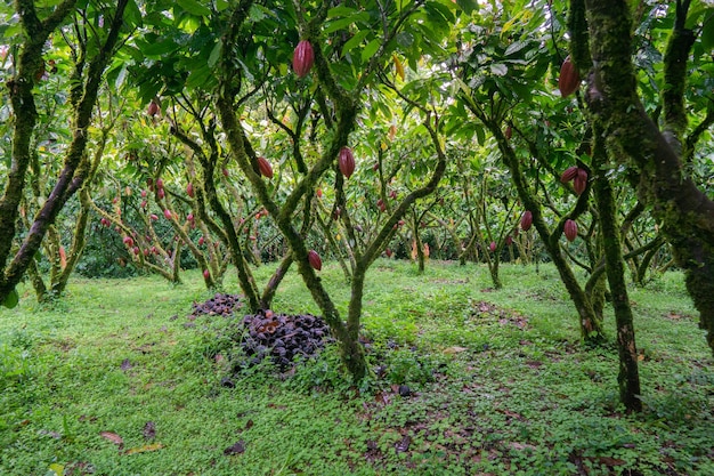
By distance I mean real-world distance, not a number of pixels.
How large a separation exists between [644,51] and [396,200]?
6.15 metres

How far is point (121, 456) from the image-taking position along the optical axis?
1.94 meters

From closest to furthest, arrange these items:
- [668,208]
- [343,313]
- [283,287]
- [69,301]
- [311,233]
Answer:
[668,208]
[343,313]
[69,301]
[283,287]
[311,233]

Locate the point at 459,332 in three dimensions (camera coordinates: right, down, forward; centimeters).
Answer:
(81, 76, 349)

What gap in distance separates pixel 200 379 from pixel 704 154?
17.1 feet

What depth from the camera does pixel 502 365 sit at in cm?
277

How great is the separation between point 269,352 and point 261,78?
1762 mm

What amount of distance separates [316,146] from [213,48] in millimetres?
2266

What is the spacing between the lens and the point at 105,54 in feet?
5.24

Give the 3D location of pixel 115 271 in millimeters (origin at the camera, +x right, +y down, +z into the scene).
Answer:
(-5333, 731, 9656)

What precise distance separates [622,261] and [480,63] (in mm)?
1201

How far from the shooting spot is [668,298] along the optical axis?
5.12m

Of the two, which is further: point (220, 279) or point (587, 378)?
point (220, 279)

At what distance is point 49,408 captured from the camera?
7.81 ft

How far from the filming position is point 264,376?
2742 millimetres

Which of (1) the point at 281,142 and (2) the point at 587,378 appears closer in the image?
(2) the point at 587,378

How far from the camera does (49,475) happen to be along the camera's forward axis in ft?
5.53

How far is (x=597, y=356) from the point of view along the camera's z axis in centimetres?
281

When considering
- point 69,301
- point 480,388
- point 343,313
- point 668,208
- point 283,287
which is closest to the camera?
point 668,208

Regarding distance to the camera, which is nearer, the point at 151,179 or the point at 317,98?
the point at 317,98

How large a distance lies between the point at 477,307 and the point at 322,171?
2.83 metres

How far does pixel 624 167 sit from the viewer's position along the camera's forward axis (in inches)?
48.4

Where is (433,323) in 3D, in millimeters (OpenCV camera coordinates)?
(686, 762, 3893)
